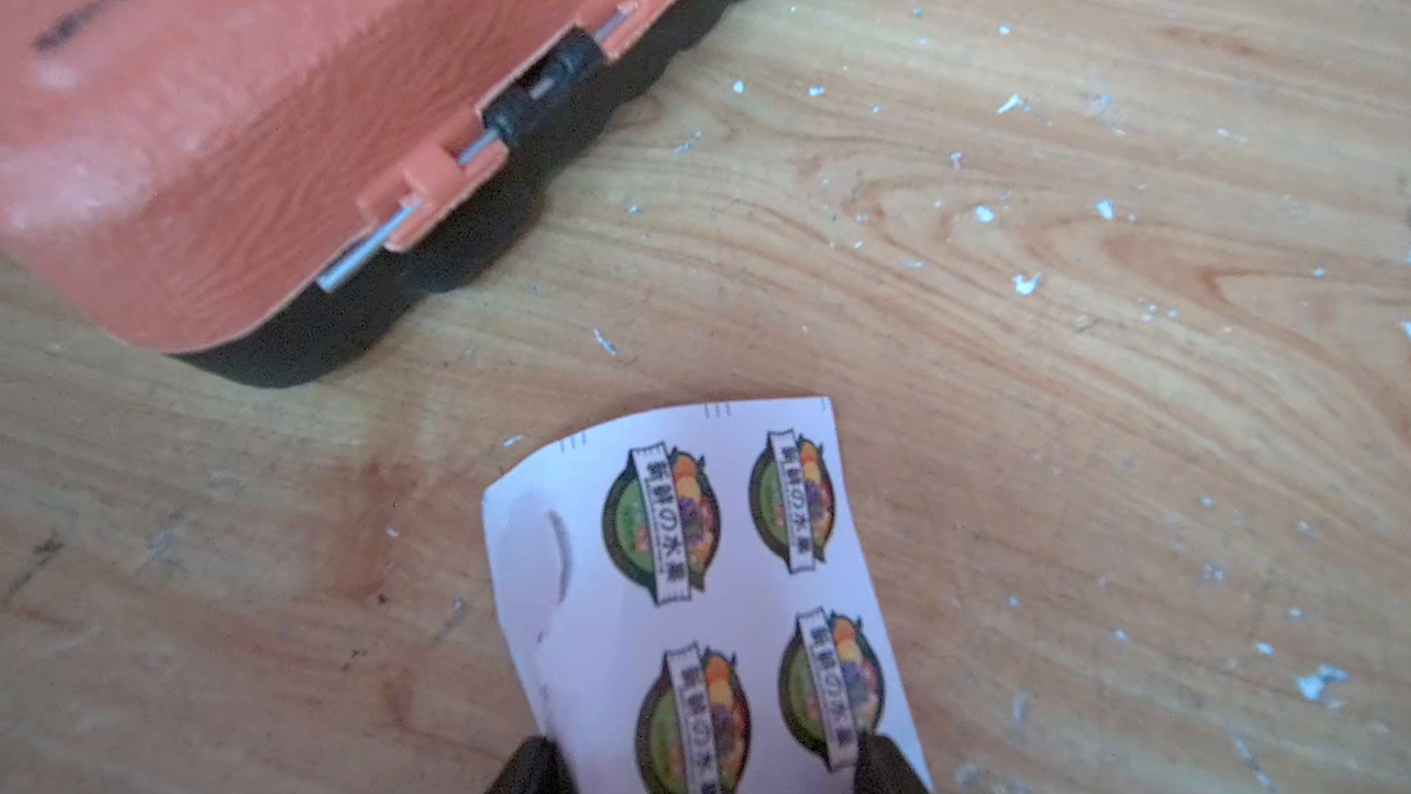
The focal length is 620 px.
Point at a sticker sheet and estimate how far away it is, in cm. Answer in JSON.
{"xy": [690, 617], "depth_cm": 8.8}
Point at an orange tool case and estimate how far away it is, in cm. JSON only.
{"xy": [250, 105], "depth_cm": 7.6}
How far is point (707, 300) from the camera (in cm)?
12.4
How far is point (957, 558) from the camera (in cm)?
10.8
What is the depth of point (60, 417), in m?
0.115
